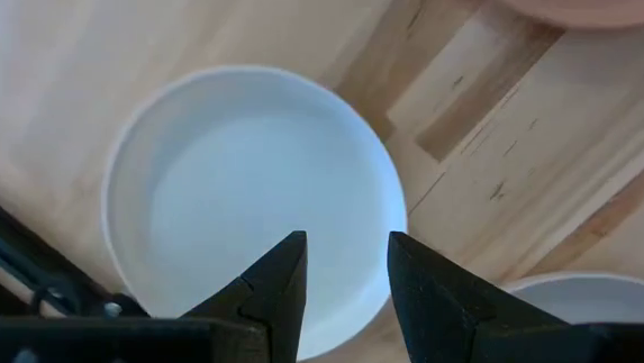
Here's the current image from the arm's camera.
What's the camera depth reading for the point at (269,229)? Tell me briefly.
23.9 cm.
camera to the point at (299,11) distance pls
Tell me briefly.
Its depth is about 21.1 cm.
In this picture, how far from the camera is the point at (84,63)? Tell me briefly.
Close to 22.9 cm.
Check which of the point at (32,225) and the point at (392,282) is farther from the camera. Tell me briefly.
It would be the point at (32,225).
